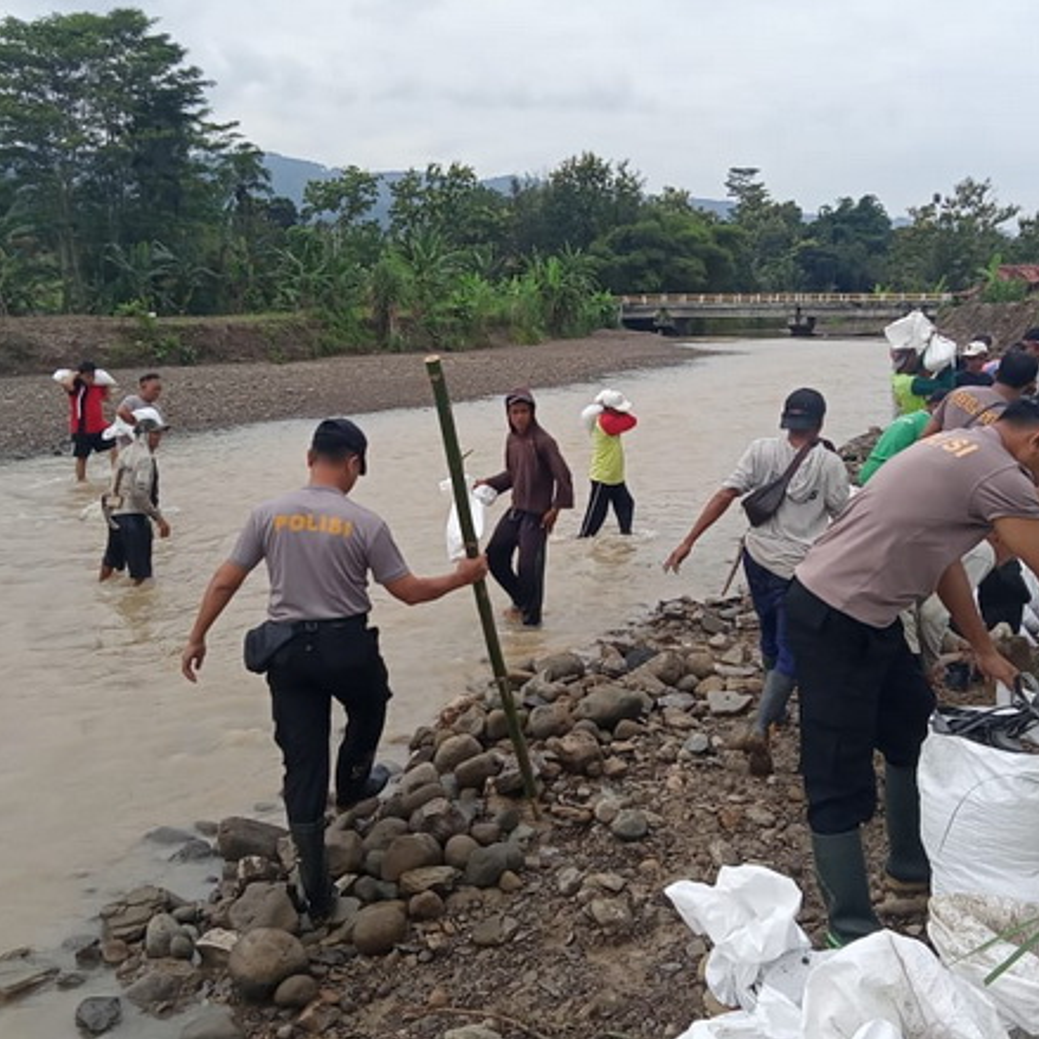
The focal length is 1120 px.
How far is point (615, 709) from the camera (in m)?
5.297
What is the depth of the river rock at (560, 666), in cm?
621.9
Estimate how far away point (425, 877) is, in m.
4.023
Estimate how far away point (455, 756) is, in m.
5.008
